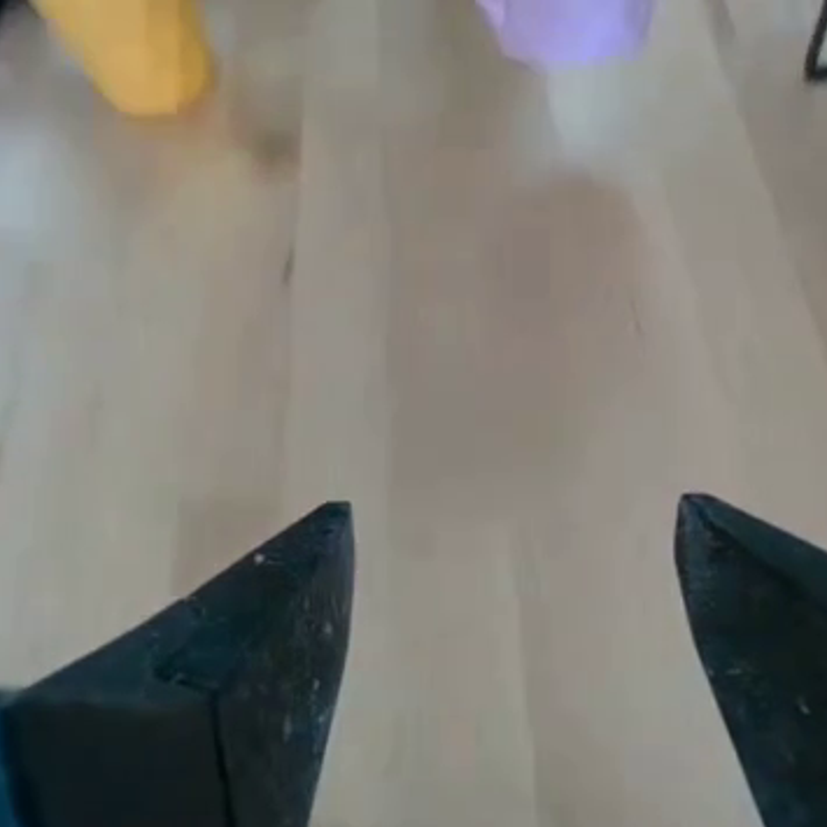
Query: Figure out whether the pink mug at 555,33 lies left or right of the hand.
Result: Right.
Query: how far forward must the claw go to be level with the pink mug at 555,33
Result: 26.1 cm.
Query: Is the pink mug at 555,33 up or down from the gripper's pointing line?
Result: Up.
